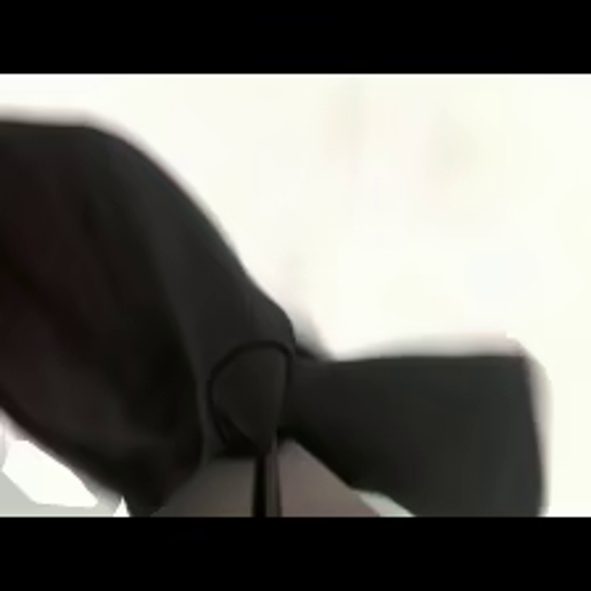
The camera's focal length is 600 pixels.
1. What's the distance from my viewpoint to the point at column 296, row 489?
About 14.5 cm from the camera.
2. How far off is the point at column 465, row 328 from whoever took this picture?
36.4 cm from the camera.
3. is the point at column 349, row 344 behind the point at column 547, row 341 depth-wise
Yes.
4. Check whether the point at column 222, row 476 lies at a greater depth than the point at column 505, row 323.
No.
